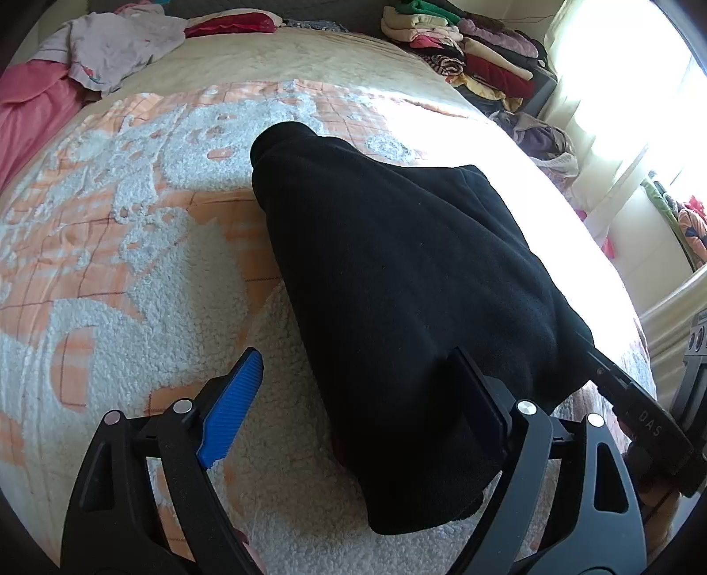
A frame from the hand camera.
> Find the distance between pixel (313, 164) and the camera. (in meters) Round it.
Roughly 0.15 meters
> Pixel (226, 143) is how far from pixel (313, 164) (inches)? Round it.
Roughly 6 inches
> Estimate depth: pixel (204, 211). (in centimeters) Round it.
Roughly 18 centimeters
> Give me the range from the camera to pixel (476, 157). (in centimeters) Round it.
Roughly 36 centimeters
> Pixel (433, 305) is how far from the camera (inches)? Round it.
Roughly 5 inches
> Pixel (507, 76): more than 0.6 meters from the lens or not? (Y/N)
Y
